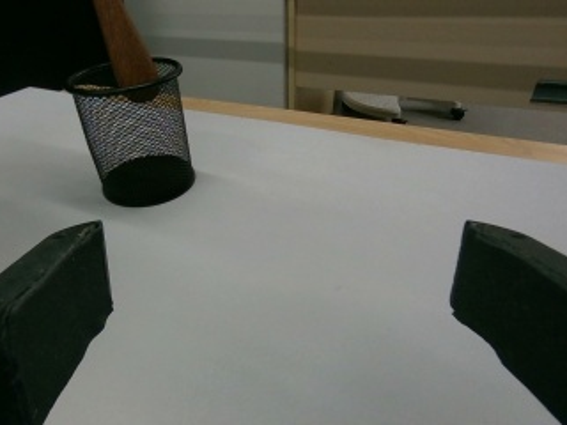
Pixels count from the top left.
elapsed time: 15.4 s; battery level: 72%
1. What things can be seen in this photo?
A black mesh cup holding a brown wooden object, a white tabletop with a wood-coloured edge, two dark gripper fingers, and part of a chair base or similar item in the background.
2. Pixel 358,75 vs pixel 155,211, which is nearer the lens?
Pixel 155,211.
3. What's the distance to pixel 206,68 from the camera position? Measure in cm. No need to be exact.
160 cm.
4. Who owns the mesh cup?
I can't tell from the photo who owns it.
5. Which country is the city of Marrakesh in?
Marrakesh is in Morocco.
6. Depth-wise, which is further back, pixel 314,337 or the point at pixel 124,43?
The point at pixel 124,43.
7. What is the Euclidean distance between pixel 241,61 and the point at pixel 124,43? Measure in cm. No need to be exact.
132 cm.
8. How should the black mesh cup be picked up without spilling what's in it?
Grip its sides gently, keep it upright
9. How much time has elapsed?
The elapsed time is 15.4 s.
